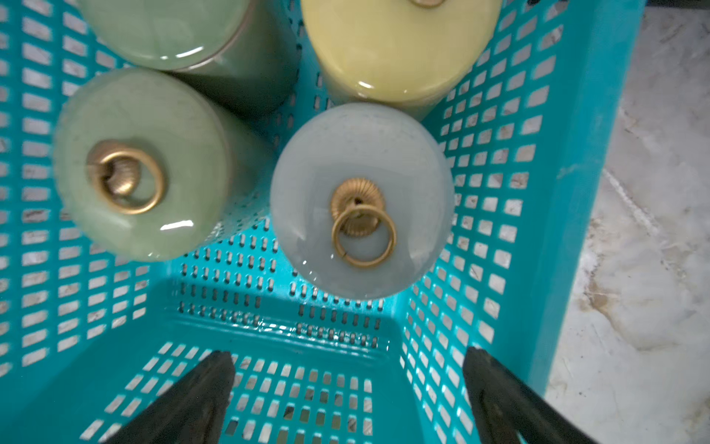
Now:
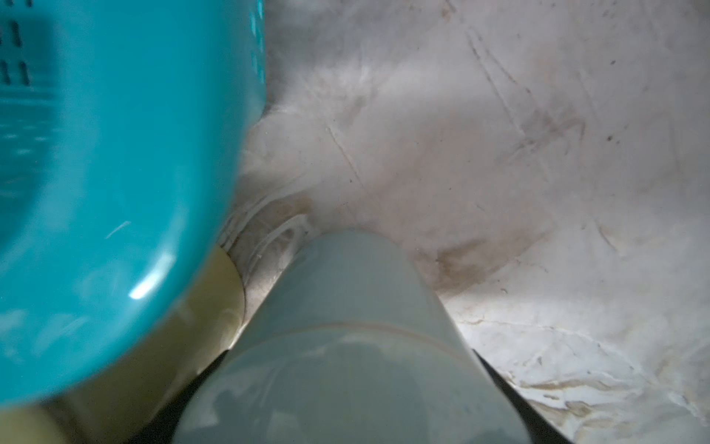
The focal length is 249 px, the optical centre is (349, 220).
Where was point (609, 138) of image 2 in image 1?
[580, 393]
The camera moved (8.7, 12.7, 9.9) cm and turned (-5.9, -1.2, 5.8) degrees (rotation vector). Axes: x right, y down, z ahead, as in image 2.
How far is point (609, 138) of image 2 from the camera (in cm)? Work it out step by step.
Same point in image 1: (580, 393)
Lens distortion: small, but non-square pixels can throw off triangulation
Depth ≈ 11.5 cm
